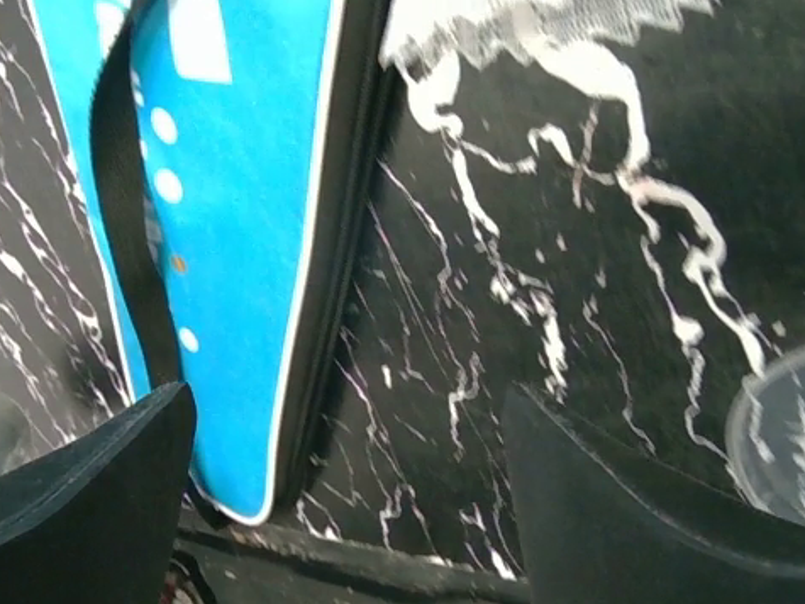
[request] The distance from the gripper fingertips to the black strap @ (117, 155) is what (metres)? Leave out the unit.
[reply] 0.178
